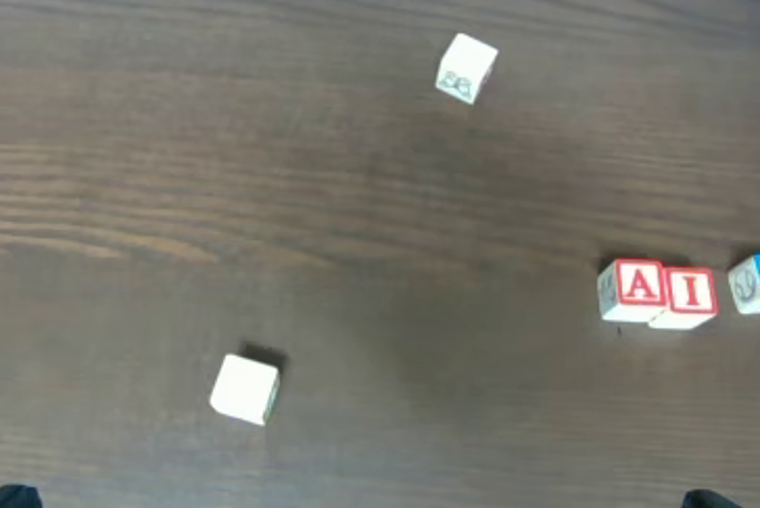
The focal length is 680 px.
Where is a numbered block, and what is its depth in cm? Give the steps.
Pixel: (631, 293)
Opposite edges: (598, 291), (665, 291)
Apparent size = 665 - 598 = 67 px
True size ≈ 3.9 cm
Distance = focal length * true size / apparent size = 680 * 3.9 / 67 = 39.6 cm
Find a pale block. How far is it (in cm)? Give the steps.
Pixel: (247, 379)
Opposite edges: (218, 380), (273, 399)
Apparent size = sqrt((273 - 218)^2 + (399 - 380)^2) = 58 px
True size ≈ 3.3 cm
Distance = focal length * true size / apparent size = 680 * 3.3 / 58 = 38.7 cm
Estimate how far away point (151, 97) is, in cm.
48.0
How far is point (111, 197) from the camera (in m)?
0.452
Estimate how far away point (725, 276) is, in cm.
44.6
